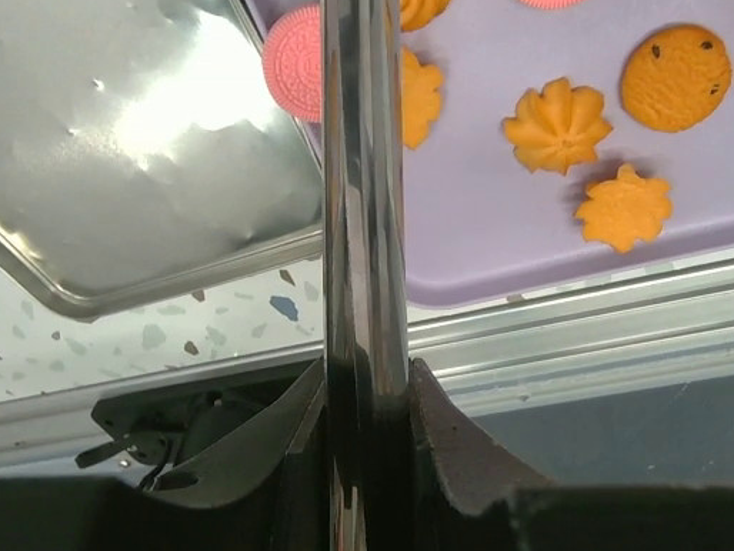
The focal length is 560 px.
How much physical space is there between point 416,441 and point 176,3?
20.2 centimetres

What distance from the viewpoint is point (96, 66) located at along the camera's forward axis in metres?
0.239

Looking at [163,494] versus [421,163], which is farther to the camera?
[421,163]

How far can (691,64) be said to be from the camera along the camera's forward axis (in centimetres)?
20.6

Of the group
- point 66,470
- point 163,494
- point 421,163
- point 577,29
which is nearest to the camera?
point 163,494

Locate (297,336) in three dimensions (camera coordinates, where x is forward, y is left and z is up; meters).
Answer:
(0.338, 0.041, -0.036)

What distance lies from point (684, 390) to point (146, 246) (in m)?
0.330

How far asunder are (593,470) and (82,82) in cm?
39.9

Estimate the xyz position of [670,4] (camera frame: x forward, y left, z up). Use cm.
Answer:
(19.9, -11.4, 10.2)

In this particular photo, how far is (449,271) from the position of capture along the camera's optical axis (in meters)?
0.291

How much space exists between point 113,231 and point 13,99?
0.075m

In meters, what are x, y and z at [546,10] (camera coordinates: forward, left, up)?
(0.206, -0.068, 0.100)

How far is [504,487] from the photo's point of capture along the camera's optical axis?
0.067m

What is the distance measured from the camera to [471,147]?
0.244m

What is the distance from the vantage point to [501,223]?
0.882 ft

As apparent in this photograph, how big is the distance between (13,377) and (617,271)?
387mm

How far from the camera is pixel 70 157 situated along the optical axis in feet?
0.883

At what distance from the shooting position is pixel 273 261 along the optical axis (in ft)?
0.966

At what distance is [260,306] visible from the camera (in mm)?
324

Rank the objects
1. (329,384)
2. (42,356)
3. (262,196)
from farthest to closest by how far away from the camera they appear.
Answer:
(42,356) > (262,196) > (329,384)

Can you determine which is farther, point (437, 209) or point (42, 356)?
point (42, 356)

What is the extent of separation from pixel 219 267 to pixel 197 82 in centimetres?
10.2

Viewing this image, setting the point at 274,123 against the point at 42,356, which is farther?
the point at 42,356
